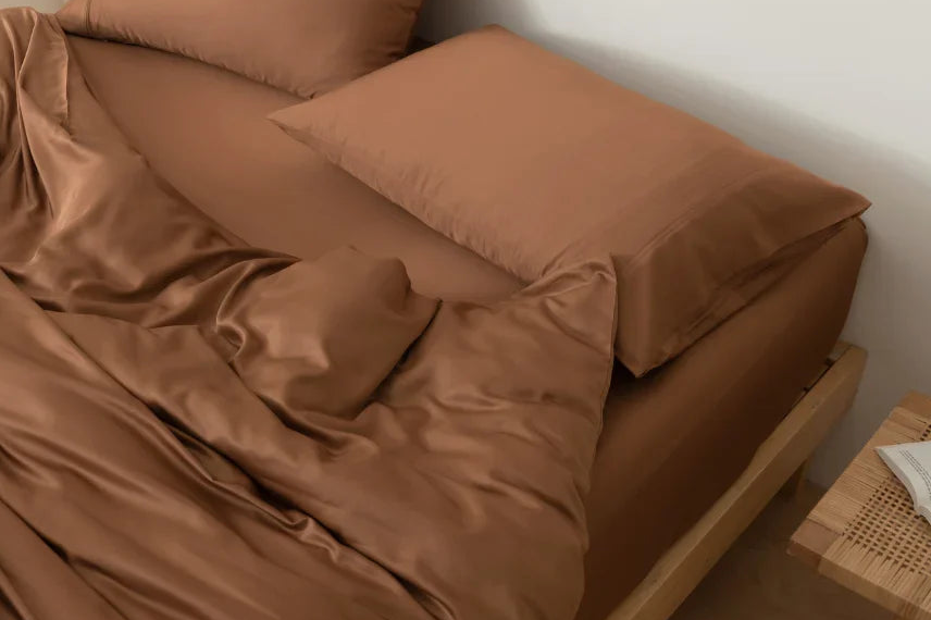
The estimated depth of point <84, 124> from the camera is 9ft.
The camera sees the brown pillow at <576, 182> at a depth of 8ft.
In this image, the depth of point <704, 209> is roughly 8ft.
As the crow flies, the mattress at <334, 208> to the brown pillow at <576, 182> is 1ft.
